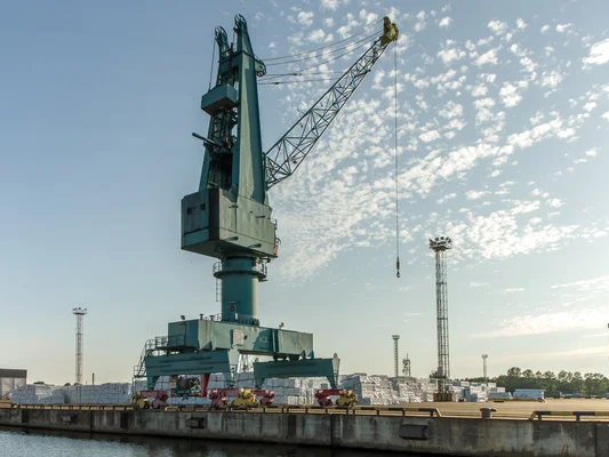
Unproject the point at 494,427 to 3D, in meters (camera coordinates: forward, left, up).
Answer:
(27.99, -8.37, -8.80)

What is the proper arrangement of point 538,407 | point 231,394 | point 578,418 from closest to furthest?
point 578,418, point 231,394, point 538,407

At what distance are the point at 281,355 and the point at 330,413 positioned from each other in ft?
38.3

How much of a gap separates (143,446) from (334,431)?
12.2 m

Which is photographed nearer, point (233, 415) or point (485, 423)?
point (485, 423)

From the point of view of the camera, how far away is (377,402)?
60.7 meters

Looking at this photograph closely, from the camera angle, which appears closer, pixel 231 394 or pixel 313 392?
pixel 231 394

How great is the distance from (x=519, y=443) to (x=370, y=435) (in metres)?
7.81

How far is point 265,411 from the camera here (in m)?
37.3

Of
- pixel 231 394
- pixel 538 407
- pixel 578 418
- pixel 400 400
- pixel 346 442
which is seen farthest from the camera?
pixel 400 400

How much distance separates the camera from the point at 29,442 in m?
42.0

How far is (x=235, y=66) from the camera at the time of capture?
49733mm

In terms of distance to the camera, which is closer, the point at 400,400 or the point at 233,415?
the point at 233,415

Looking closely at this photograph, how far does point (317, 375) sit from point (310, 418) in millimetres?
8434

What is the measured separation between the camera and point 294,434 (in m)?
35.3

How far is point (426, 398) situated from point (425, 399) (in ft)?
2.42

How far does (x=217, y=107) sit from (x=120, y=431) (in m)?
24.7

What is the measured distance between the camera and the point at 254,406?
39946 mm

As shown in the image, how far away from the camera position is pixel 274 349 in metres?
44.8

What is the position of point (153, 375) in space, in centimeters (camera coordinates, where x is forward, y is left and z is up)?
(4500, 1068, -1040)

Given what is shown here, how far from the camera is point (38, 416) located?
53.1 metres

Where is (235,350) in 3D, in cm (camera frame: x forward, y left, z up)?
(4157, 449, -796)

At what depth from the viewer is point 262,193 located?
48.4 meters
